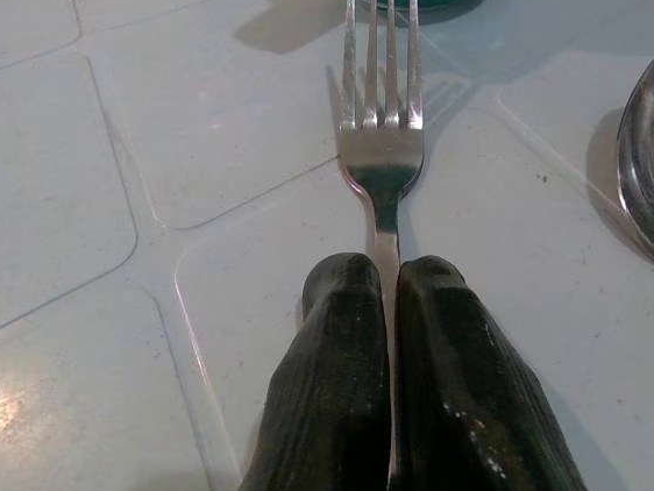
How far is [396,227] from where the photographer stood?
11.8 cm

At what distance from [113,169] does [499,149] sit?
11.0 centimetres

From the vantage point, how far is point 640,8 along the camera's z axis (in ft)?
0.595

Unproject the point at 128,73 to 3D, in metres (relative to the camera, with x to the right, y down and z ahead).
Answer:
(-0.067, -0.058, 0.161)

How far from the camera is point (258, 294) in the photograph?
10.8cm

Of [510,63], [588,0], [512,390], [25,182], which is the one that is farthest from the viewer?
[588,0]

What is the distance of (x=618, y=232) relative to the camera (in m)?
0.117

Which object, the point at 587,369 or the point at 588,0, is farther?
the point at 588,0

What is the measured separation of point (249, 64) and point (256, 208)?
6.6 centimetres

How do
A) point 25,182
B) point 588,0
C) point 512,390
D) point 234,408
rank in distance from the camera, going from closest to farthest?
1. point 512,390
2. point 234,408
3. point 25,182
4. point 588,0

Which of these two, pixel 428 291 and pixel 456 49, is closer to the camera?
pixel 428 291

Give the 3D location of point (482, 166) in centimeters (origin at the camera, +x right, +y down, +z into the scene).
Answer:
(4.3, -2.2, 12.9)

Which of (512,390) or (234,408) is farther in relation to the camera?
(234,408)

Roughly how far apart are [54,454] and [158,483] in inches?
0.85

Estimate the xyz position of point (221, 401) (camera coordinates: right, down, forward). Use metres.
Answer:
(-0.021, 0.031, 0.094)

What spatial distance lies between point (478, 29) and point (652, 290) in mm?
113

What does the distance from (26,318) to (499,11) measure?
0.187 m

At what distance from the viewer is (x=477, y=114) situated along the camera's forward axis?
14.2 cm

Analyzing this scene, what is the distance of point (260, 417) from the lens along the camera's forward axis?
9.1 cm

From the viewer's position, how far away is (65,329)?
0.344ft

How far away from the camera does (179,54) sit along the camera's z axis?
16.8 centimetres

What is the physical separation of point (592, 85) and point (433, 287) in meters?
0.115

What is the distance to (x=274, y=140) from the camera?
0.139 m
